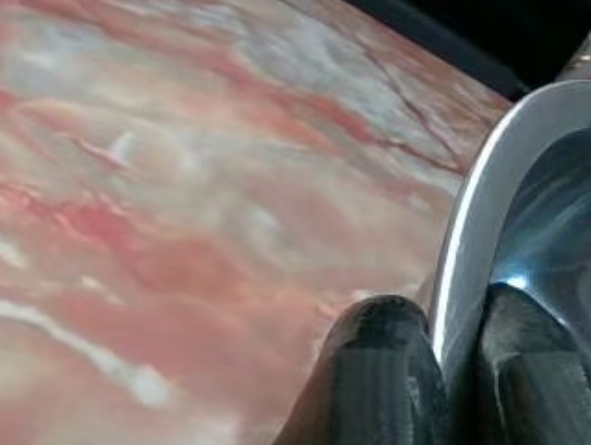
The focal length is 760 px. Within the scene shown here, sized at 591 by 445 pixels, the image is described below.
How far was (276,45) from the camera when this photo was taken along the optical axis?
593mm

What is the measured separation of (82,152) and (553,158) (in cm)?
24.7

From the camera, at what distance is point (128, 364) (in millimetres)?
249

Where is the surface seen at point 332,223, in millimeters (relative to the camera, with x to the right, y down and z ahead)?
(20, 1, 400)

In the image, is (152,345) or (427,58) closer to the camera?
(152,345)

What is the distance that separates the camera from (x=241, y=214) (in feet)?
1.182

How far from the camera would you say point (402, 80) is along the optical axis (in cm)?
70.0

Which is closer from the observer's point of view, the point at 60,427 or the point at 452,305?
the point at 452,305

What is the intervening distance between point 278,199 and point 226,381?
0.145 metres

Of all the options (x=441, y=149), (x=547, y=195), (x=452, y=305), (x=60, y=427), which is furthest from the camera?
(x=441, y=149)

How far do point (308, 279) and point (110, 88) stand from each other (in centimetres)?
14.6

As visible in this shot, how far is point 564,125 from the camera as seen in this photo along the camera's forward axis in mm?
128

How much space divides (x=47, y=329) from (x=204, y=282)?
7.3cm

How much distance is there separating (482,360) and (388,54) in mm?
703

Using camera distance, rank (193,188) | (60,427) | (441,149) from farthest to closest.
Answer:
1. (441,149)
2. (193,188)
3. (60,427)

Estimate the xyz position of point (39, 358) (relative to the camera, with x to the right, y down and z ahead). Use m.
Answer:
(-0.076, 0.042, 0.234)

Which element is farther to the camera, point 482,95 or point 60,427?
point 482,95

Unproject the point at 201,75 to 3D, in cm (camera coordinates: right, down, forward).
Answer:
(-5.6, -8.8, 47.1)

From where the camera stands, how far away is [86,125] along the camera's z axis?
0.357 metres

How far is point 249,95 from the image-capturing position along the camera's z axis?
484mm

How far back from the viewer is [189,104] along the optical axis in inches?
16.89

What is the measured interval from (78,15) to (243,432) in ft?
0.975

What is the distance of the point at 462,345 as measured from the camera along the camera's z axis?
0.086m
